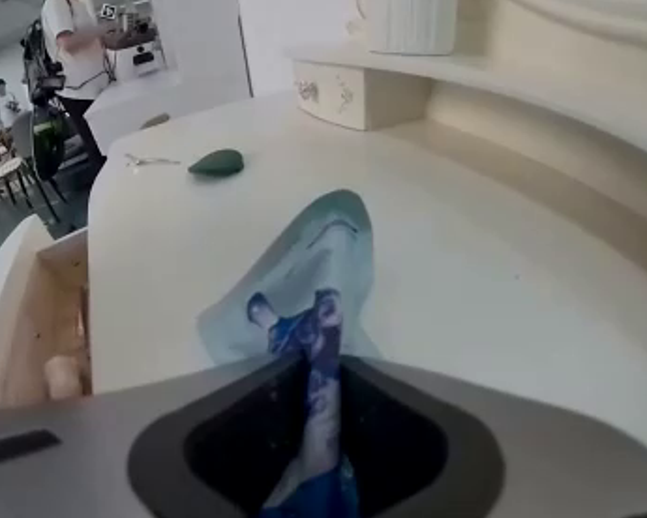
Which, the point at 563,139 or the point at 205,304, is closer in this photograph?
the point at 205,304

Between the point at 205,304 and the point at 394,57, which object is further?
the point at 394,57

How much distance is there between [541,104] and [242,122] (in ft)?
1.174

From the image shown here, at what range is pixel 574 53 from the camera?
15.2cm

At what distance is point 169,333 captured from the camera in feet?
0.463

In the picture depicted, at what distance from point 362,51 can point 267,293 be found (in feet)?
0.877

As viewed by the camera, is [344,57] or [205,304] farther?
[344,57]

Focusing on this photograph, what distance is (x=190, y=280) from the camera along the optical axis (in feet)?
0.553

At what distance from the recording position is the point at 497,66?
18.8 centimetres

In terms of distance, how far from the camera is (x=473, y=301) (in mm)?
142

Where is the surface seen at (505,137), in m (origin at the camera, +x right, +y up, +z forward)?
(0.195, 0.124, 0.251)

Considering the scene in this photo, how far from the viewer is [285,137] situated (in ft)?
1.018

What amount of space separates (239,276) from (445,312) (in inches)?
4.62

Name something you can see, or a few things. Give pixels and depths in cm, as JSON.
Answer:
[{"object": "pouch", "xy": [310, 259], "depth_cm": 12.8}]

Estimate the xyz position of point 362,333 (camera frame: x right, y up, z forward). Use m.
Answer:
(0.018, -0.035, 0.132)

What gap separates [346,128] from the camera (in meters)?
0.315

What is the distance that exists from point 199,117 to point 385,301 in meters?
0.441

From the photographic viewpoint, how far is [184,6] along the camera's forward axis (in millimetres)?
647
